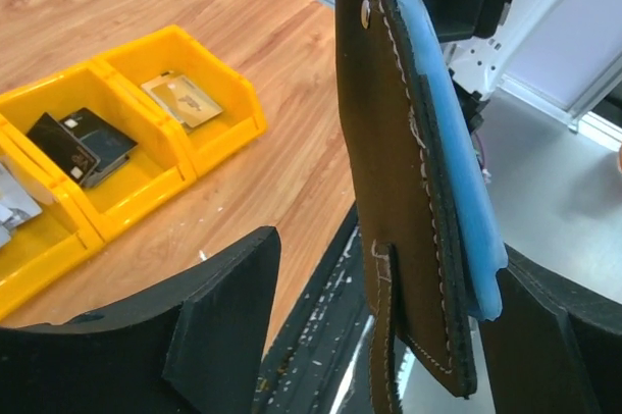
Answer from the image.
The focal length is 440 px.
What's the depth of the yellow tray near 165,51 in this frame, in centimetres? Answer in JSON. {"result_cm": 58.4}
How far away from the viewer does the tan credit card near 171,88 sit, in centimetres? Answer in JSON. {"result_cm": 60.1}
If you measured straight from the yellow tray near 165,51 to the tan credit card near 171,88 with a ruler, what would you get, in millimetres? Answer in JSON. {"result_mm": 49}
